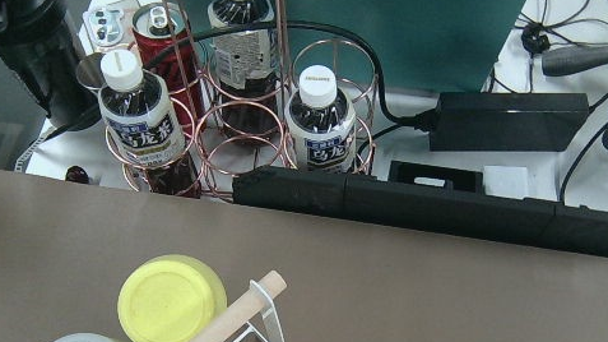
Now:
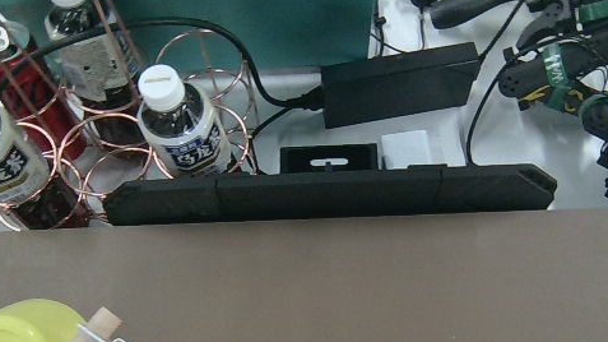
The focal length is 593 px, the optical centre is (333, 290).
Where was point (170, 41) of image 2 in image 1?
[309, 45]
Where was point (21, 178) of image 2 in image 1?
[164, 145]
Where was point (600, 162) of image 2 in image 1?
out of view
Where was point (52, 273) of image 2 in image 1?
[175, 237]
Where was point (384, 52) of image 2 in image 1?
[493, 89]
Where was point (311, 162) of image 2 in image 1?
[416, 179]
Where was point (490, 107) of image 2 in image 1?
[587, 158]
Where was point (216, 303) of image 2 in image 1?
[322, 291]
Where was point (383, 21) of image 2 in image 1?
[496, 59]
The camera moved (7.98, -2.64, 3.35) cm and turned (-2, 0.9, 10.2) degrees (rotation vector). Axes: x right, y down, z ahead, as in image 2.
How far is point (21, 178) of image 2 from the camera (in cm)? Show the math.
Match in image 1: (164, 145)
Lens distortion: small
Without the rotation = (164, 145) rotated by (2, -0.9, -10.2) degrees = (127, 156)
Parallax in x = 127 - 21 = 106 px
Pixels from centre = 127 - 333 = -206 px
Depth = (focal length * move right - pixels from centre * move ahead) / parallax = (593 * 7.98 - (-206) * 3.35) / 106 = (4732.14 - (-690.1)) / 106 = 5422.24 / 106 = 51.2 cm
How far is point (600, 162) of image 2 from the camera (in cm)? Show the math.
Match in image 1: out of view, so can't triangulate
Estimated depth: about 61.3 cm
